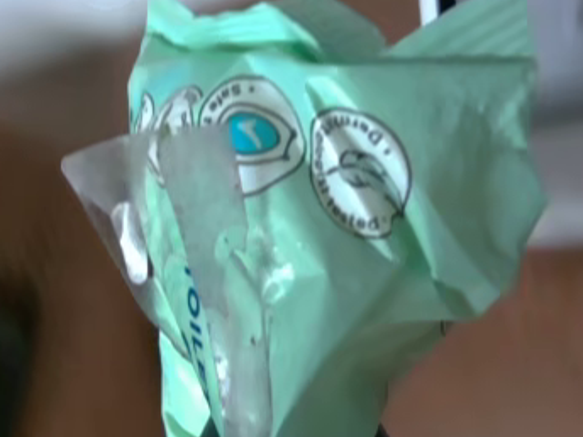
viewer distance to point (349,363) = 6.6 centimetres
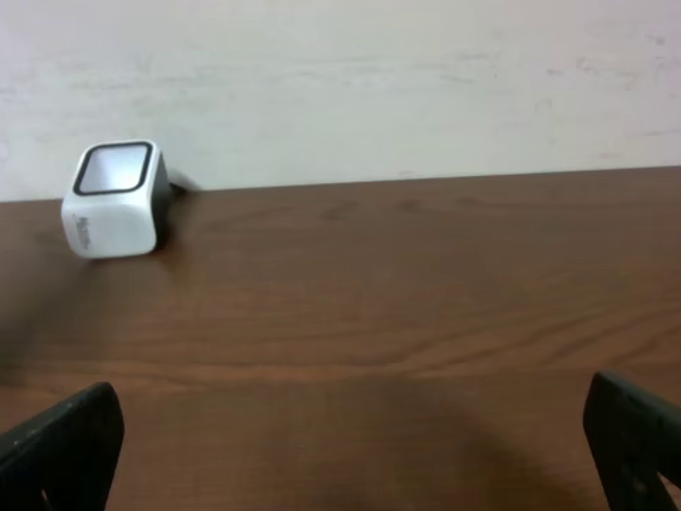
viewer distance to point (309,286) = 41.8 centimetres
